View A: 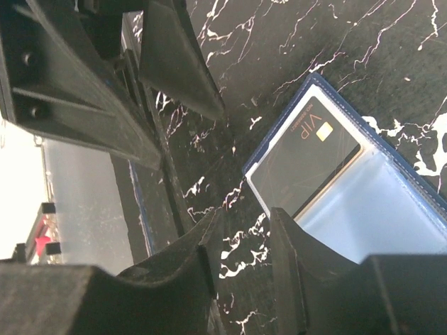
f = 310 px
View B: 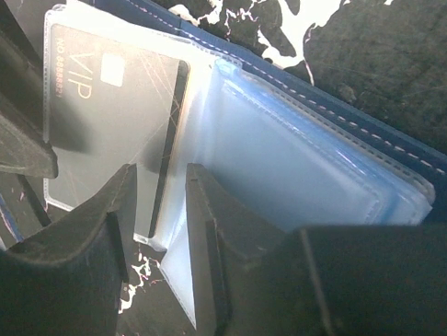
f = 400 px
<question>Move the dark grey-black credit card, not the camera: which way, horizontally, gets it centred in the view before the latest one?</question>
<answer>left</answer>
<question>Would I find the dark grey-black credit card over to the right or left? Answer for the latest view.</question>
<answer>left</answer>
